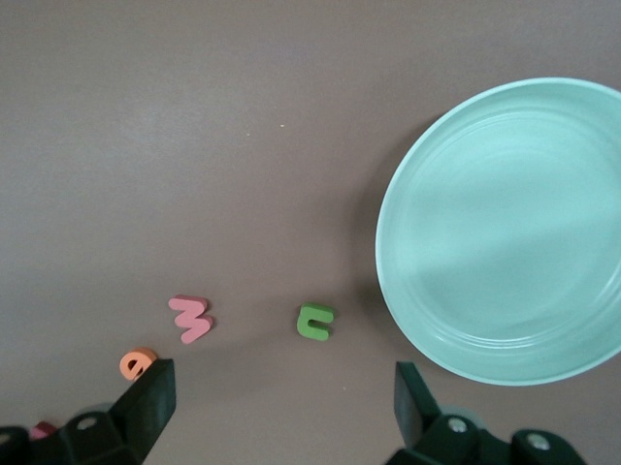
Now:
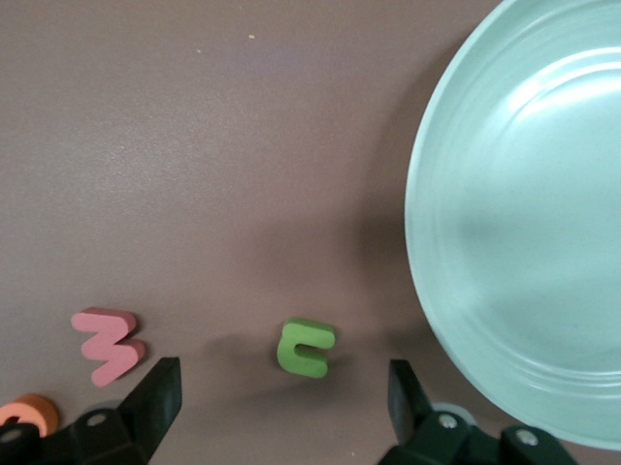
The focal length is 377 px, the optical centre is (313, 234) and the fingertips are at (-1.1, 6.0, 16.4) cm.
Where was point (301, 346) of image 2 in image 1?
[312, 321]
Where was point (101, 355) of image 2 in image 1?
[187, 324]
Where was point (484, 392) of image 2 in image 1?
[416, 345]
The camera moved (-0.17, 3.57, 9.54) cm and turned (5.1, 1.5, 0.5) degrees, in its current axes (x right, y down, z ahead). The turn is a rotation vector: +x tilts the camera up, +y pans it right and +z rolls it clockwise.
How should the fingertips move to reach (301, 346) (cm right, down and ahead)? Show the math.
Match in image 1: (312, 321)
Lens distortion: small, but the shift is too small to rely on once the turn is undone
Depth ≈ 17.6 cm
Right of the camera = (x - centre x) · depth / focal length = (301 - 313) · 17.6 / 377 = -0.6 cm
Down from the camera = (y - centre y) · depth / focal length = (346 - 234) · 17.6 / 377 = 5.2 cm
Offset = (right, down, depth) - fingertips = (-0.6, 5.2, 17.6) - (-1.1, 6.0, 16.4) = (0.5, -0.8, 1.2) cm
Is that point where the fingertips would close? maybe
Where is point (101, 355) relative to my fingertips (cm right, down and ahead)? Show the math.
Match in image 1: (187, 324)
Lens distortion: small
With the camera's turn undone = (187, 324) rotated by (-5.1, -1.5, -0.5) degrees = (173, 363)
Parallax in x = 173 - 101 = 72 px
Pixels from centre = 173 - 313 = -140 px
Depth = (focal length · move right - pixels from centre · move ahead) / parallax = (377 · (-0.17) - (-140) · 9.54) / 72 = (-64.09 - (-1335.6)) / 72 = 1271.51 / 72 = 17.7 cm
Right of the camera = (x - centre x) · depth / focal length = (101 - 313) · 17.7 / 377 = -10.0 cm
Down from the camera = (y - centre y) · depth / focal length = (355 - 234) · 17.7 / 377 = 5.7 cm
Offset = (right, down, depth) - fingertips = (-10.0, 5.7, 17.7) - (-1.1, 6.0, 16.4) = (-8.9, -0.3, 1.3) cm
Is that point where the fingertips would close? no
